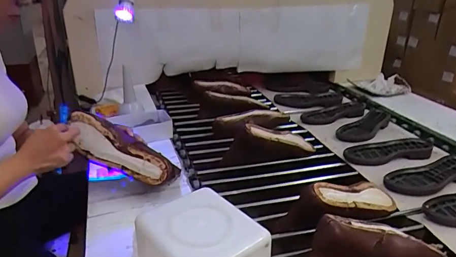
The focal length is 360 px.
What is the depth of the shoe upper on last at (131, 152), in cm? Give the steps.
Edge pixels: (69, 123), (180, 170)
Physical size: about 26.9 cm
Apparent size = sqrt((180 - 69)^2 + (170 - 123)^2) = 121 px
Distance from the camera = focal length * physical size / apparent size = 360 * 26.9 / 121 = 80.0 cm
